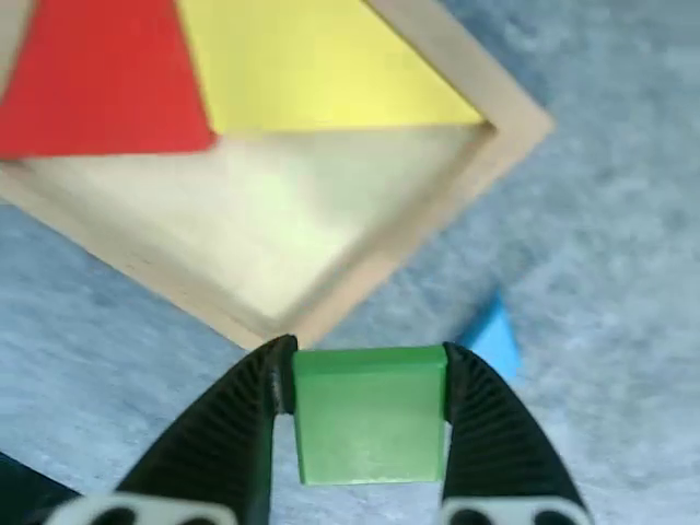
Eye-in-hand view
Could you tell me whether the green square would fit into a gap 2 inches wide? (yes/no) yes
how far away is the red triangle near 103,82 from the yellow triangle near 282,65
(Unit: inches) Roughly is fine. They're about 2 inches apart.
